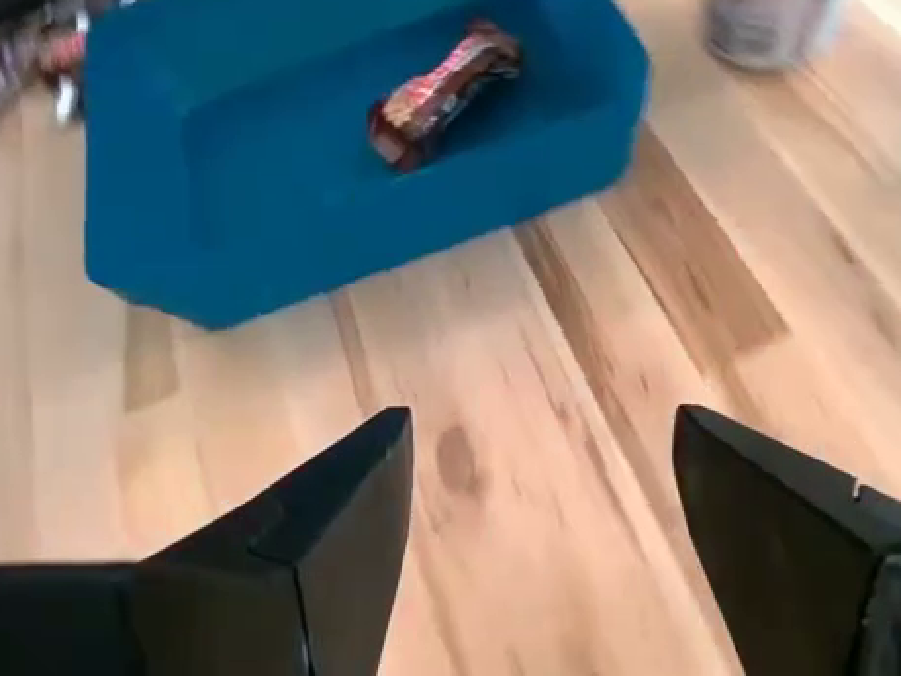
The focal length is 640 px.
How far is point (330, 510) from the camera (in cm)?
6.9
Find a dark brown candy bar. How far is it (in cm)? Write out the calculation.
Position in the image: (412, 116)
Opposite edges: (379, 151), (506, 35)
Size in the image = √((506 − 379)² + (151 − 35)²) = 172 px
Real size ≈ 9.3 cm
Distance from the camera = focal length × real size / size in the image = 640 × 9.3 / 172 = 34.6 cm
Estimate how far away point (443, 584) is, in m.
0.25
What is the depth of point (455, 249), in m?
0.32
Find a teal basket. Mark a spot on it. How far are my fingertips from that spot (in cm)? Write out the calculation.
Where the fingertips would meet: at (553, 432), depth ≈ 10.9 cm
Teal basket: at (251, 206), depth ≈ 35.5 cm
Ahead = object depth − fingertip depth = 35.5 − 10.9 = 24.6 cm
Right of the fingertips ≈ -14.5 cm
Down from the fingertips ≈ -8.4 cm
Distance = √(ahead² + right² + down²) = √(24.6² + (-14.5)² + (-8.4)²) = 29.8 cm
